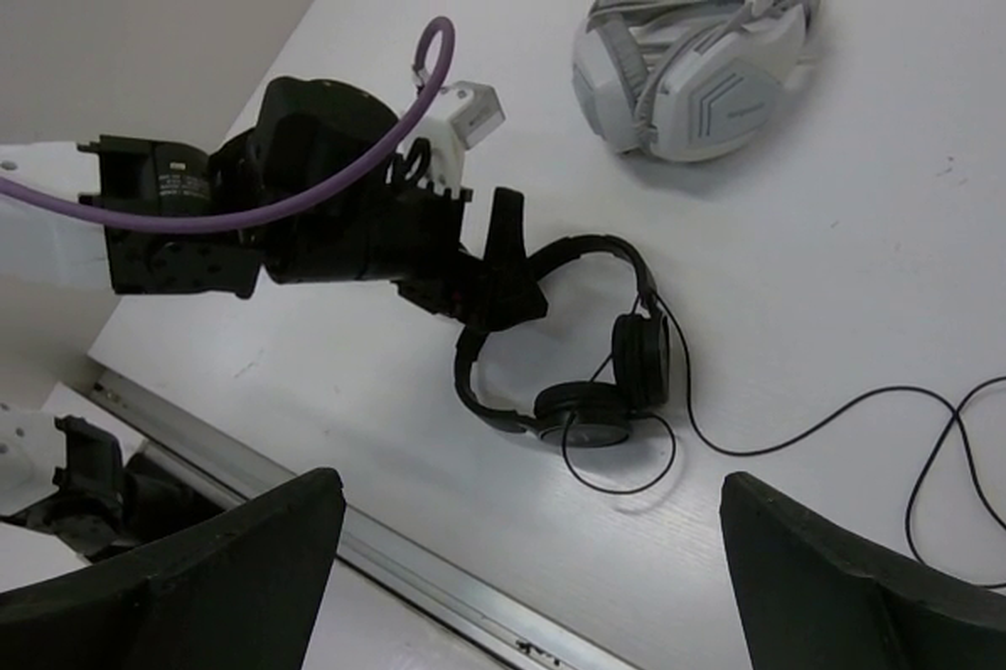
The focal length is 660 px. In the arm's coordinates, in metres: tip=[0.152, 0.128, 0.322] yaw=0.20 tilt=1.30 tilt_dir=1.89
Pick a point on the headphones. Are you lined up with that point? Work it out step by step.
Headphones: at (565, 361)
Where the gripper would land if lowered straight down: (739, 610)
Error right in the image ≈ -0.115 m
Error up in the image ≈ 0.193 m
Image right, in the arm's axes = (cos(yaw), sin(yaw)) = (cos(0.20), sin(0.20)) = (0.980, 0.199)
Image up, in the arm's axes = (-sin(yaw), cos(yaw)) = (-0.199, 0.980)
Move = error right × image right + error up × image up = -0.115 × (0.980, 0.199) + 0.193 × (-0.199, 0.980) = (-0.151, 0.166) m
Goal = tip + move = (0.152, 0.128) + (-0.151, 0.166) = (0.001, 0.294) m
Length of the move = √((-0.151)² + 0.166²) = 0.224 m
Lined up (within 0.02 m)? 0.224 ≥ 0.02, so no
